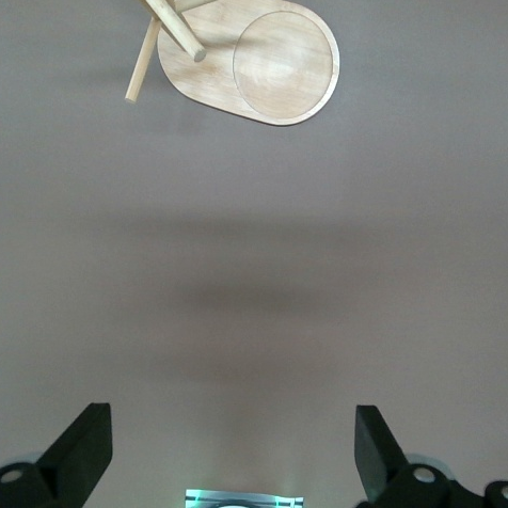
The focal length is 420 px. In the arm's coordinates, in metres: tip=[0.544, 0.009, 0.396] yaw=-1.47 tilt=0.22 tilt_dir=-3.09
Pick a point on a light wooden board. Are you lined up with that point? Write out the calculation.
Light wooden board: at (269, 70)
Spot straight below the gripper: (255, 211)
Error right in the picture ≈ 0.020 m
Error up in the picture ≈ 0.170 m
Picture right, in the arm's axes = (cos(yaw), sin(yaw)) = (cos(-1.47), sin(-1.47)) = (0.101, -0.995)
Picture up, in the arm's axes = (-sin(yaw), cos(yaw)) = (0.995, 0.101)
Move = error right · picture right + error up · picture up = 0.020 · (0.101, -0.995) + 0.170 · (0.995, 0.101) = (0.171, -0.003) m
Goal = tip + move = (0.544, 0.009) + (0.171, -0.003) = (0.715, 0.006) m
Length of the move = √(0.171² + (-0.003)²) = 0.171 m
Lined up (within 0.02 m)? 0.171 ≥ 0.02, so no
